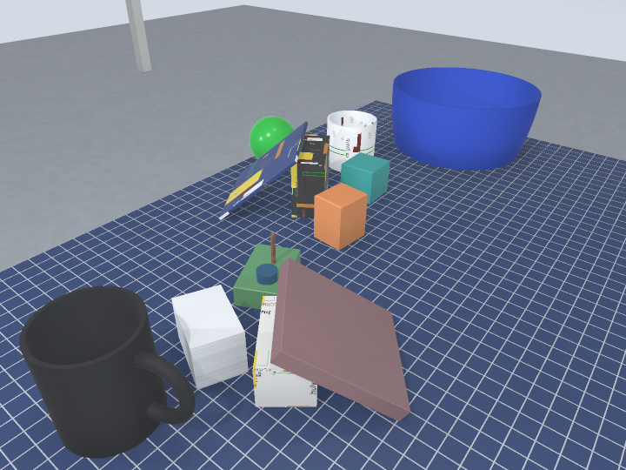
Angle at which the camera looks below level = 33°
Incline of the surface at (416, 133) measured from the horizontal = 83°
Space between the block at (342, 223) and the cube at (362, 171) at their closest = 0.06 m
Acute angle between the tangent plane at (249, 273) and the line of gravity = 90°
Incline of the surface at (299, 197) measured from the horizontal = 90°
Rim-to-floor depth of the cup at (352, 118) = 0.06 m
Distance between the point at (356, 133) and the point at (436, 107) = 0.11 m
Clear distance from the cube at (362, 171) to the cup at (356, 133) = 0.03 m
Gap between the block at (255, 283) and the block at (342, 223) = 0.05 m
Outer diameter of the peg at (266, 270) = 0.02 m
